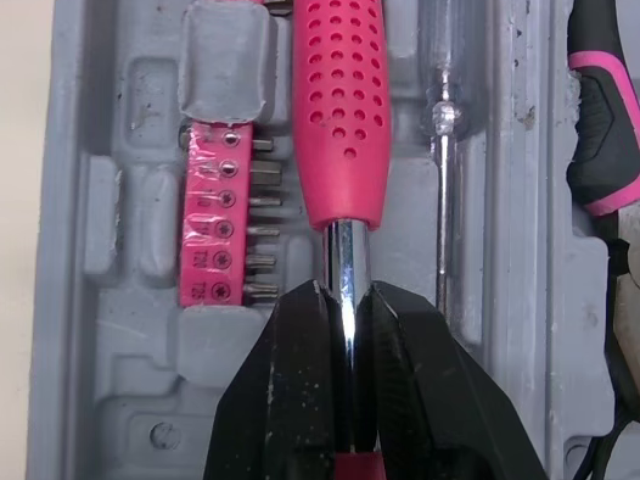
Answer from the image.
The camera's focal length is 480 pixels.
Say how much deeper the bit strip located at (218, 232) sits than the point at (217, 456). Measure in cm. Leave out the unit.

6

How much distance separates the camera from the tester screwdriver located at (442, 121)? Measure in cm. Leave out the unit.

13

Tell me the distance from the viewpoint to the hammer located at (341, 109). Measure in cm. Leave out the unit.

10

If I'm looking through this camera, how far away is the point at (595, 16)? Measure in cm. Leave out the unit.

13

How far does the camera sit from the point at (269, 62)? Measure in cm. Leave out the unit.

12

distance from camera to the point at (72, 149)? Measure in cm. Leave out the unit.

12

